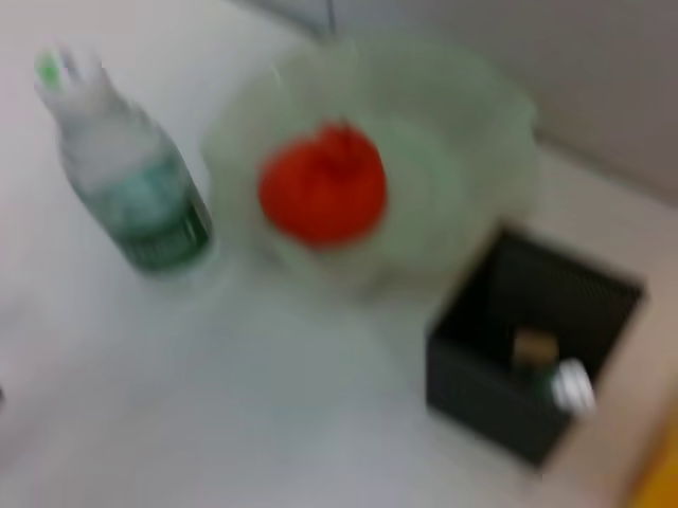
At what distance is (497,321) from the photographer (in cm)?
38.6

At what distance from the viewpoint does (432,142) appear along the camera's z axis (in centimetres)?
48.0

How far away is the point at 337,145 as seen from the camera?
0.41m

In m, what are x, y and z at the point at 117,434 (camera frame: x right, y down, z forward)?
(-0.137, 0.107, 0.388)

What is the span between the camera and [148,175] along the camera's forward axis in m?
0.35

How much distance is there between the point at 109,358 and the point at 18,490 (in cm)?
9.0

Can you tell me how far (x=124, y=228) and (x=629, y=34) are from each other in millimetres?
309

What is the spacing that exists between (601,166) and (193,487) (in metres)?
0.34

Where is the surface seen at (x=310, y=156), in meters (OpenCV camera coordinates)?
(-0.023, -0.064, 0.410)

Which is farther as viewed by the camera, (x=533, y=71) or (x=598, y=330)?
(x=533, y=71)

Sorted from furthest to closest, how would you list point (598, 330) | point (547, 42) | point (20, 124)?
point (20, 124), point (547, 42), point (598, 330)

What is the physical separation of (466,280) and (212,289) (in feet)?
0.66

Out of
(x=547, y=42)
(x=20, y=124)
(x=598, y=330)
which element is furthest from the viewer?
(x=20, y=124)

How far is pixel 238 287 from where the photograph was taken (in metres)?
0.44

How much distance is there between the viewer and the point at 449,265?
426mm

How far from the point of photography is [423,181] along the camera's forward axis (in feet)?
1.53

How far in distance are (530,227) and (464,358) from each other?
188 mm

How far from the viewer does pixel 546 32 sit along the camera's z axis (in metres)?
0.41

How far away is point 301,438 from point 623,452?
0.588 feet

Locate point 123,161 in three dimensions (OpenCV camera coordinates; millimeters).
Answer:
(-116, -49, 335)

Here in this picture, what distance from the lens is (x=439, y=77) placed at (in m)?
0.47

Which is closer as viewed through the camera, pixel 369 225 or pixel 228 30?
pixel 369 225
